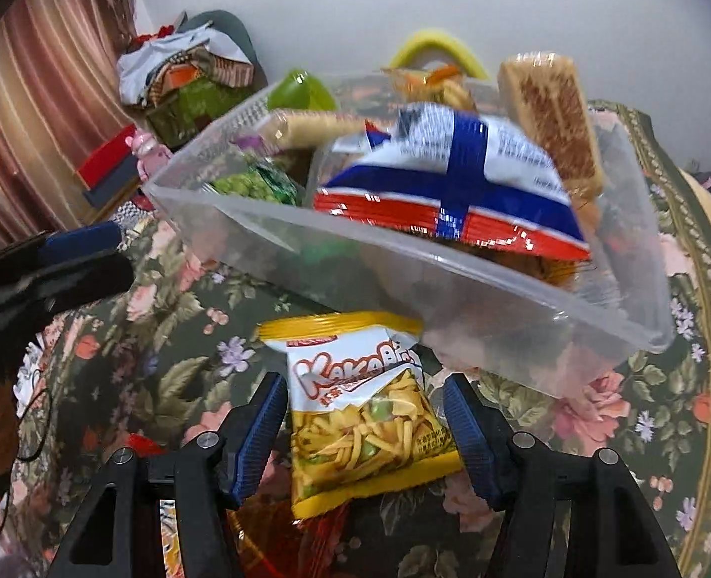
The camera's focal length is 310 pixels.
Input: Tell me if the spot at pixel (325, 264) is nearer to the camera than 24 centimetres. Reply YES or NO.
Output: YES
Input: How much more depth does the spot at pixel (342, 158) have than the spot at pixel (572, 456)? [centimeters] A rough figure will do. Number only.
Output: 8
Input: How far back from the lens is the spot at pixel (607, 165)? [centimeters] A rough figure will do. Number only.
Output: 13
Input: Give an estimate of the distance between the spot at pixel (325, 264) and the spot at pixel (127, 303). [centimeters] A rough figure will do. Number only.
Output: 21
Input: depth check: the spot at pixel (162, 163) beyond the spot at pixel (246, 60)? Reply YES or NO.
Output: NO
Input: i need the depth for the spot at pixel (127, 303)
[centimeters] A rough figure will do. Number only.
Output: 21
Input: How far do you reckon the spot at pixel (162, 163) is from the spot at pixel (342, 158)? [centimeters] A rough figure will do. Number only.
Output: 98
